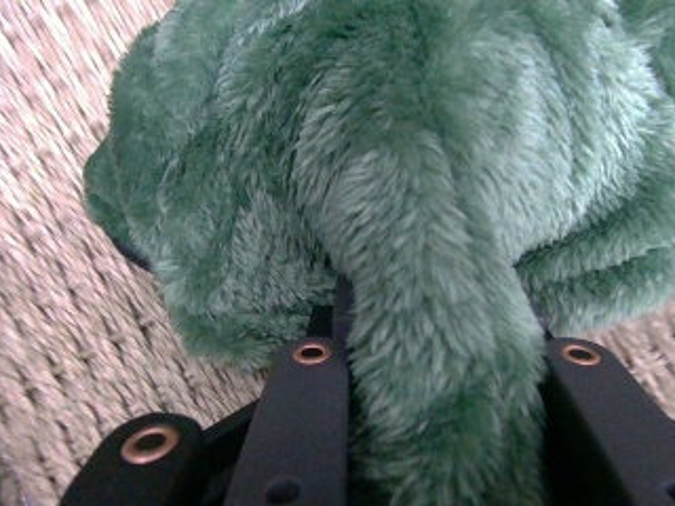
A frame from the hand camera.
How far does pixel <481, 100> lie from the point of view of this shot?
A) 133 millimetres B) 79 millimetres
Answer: B)
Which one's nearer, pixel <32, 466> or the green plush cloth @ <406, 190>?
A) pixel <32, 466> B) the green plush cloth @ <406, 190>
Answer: B)
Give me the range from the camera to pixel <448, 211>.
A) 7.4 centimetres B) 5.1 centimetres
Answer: A)
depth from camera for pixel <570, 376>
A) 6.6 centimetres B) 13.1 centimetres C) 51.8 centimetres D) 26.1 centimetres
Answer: A)
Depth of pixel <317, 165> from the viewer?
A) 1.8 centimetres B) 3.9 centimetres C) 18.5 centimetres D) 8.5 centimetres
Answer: D)
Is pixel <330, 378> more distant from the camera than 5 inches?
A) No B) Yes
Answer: A)
